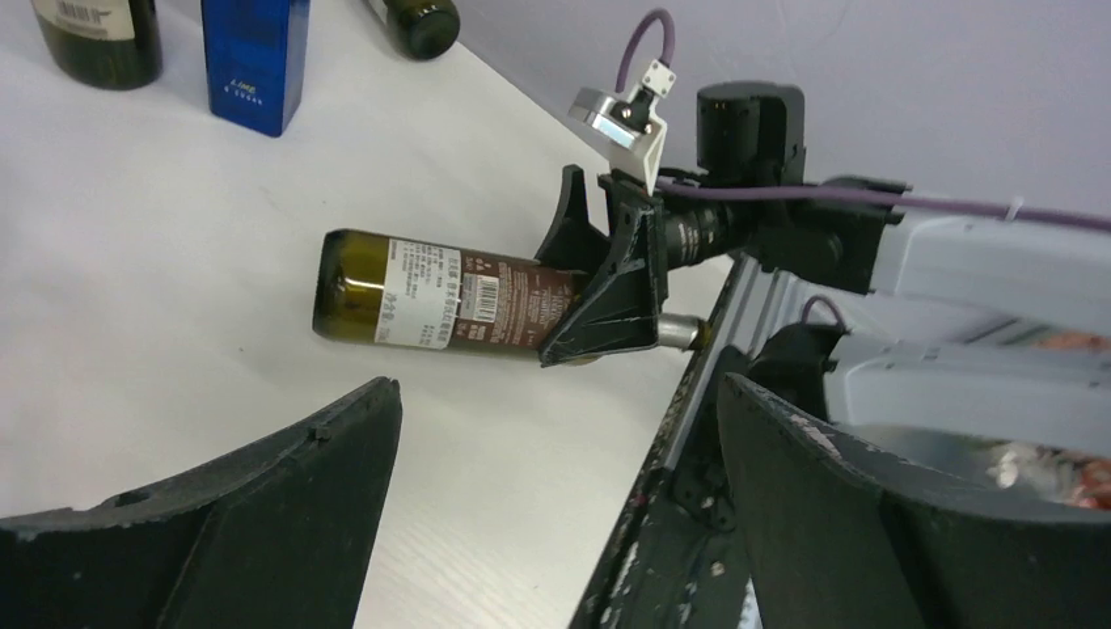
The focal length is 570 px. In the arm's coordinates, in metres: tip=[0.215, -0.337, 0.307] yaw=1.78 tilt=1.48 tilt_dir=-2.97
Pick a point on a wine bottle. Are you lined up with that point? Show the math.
Wine bottle: pixel (410, 294)
Spot straight below the gripper: (388, 572)
Offset right in the picture ≈ -0.028 m (measured in the arm's xy plane; from this camera angle, the point appears right of the landing spot)
Offset up in the picture ≈ 0.133 m
Picture right, in the arm's axes = (cos(yaw), sin(yaw)) = (cos(1.78), sin(1.78)) = (-0.208, 0.978)
Picture up, in the arm's axes = (-sin(yaw), cos(yaw)) = (-0.978, -0.208)
Move = offset right × picture right + offset up × picture up = -0.028 × (-0.208, 0.978) + 0.133 × (-0.978, -0.208) = (-0.124, -0.055) m
Target = tip + move = (0.215, -0.337) + (-0.124, -0.055) = (0.091, -0.392) m
Length of the move = √((-0.124)² + (-0.055)²) = 0.136 m
Lined up (within 0.02 m)? 0.136 ≥ 0.02, so no
